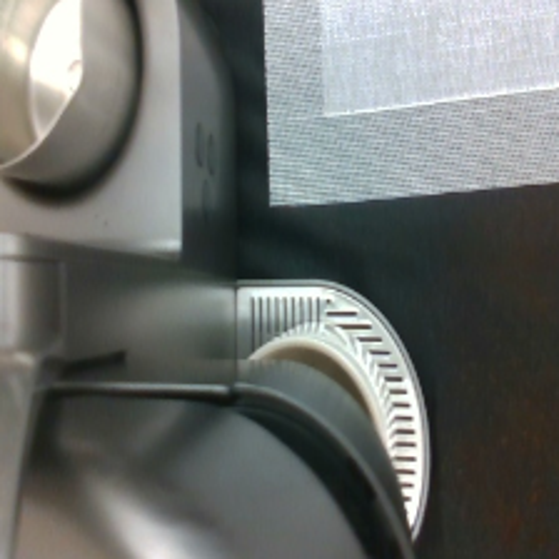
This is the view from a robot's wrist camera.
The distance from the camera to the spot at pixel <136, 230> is 0.31 meters.
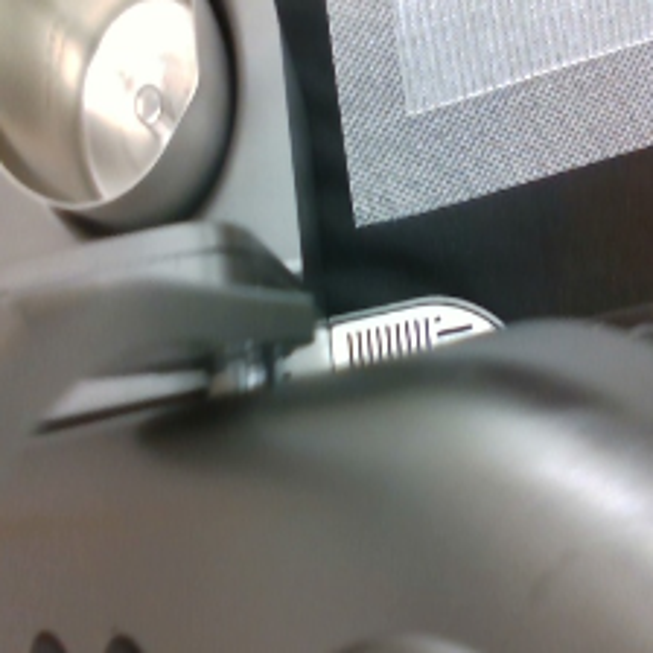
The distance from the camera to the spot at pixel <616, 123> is 0.44 meters.
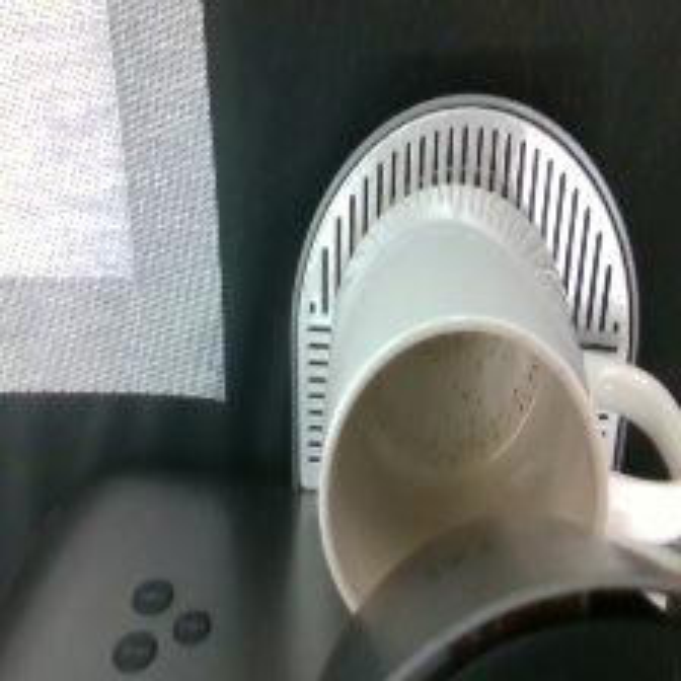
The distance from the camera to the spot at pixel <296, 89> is 0.32 meters.
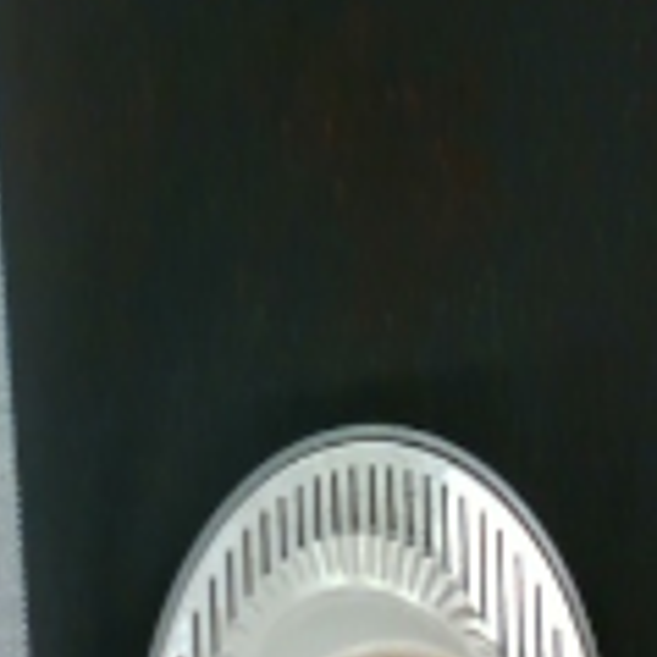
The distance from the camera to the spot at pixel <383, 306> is 0.45 meters.
